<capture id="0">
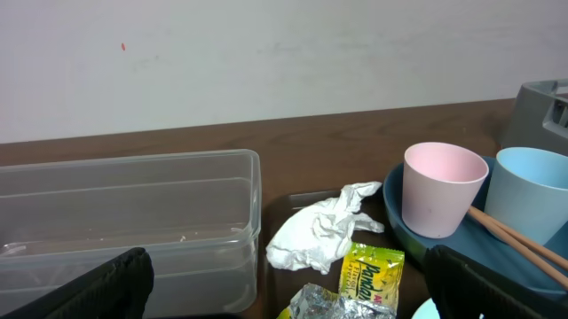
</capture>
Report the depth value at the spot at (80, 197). ~0.311 m.
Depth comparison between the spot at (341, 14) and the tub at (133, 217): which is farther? The spot at (341, 14).
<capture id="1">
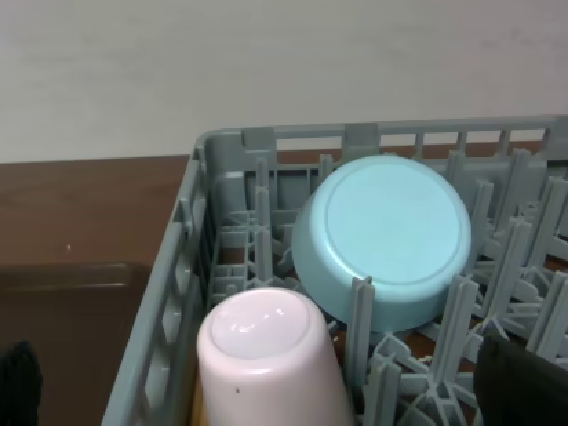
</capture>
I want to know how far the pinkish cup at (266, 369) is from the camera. ~0.172 m.
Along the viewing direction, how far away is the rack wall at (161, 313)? ~0.213 m.
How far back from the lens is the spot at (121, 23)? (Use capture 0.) ~0.497 m.
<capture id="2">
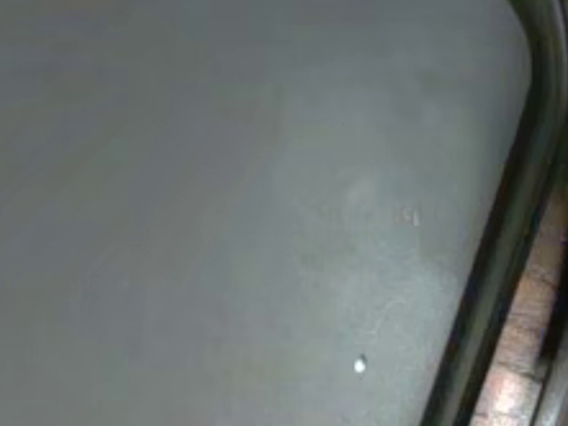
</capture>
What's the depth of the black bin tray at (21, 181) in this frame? ~0.155 m.
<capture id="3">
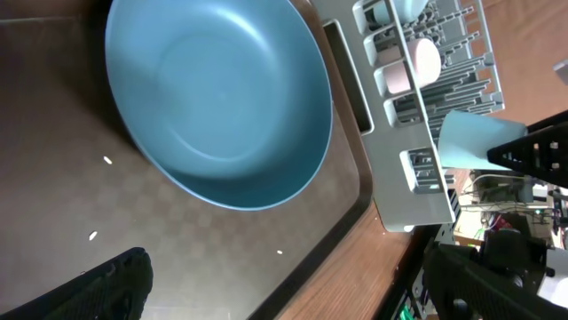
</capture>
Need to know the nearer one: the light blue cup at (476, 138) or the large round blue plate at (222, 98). The large round blue plate.
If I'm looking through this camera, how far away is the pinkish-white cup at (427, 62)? ~0.355 m.
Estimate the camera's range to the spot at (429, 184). ~0.373 m.
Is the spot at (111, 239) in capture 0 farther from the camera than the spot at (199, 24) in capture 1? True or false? False.
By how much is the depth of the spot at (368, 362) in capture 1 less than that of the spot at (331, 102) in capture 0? 0.343 m.
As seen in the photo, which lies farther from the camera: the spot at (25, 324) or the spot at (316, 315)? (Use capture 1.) The spot at (25, 324).
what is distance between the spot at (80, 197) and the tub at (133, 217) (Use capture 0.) ~0.058 m.
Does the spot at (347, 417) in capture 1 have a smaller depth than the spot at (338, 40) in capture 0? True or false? True.
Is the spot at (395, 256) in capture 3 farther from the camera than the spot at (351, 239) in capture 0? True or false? True.
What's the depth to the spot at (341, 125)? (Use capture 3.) ~0.386 m.
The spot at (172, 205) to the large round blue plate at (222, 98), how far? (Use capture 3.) ~0.105 m.
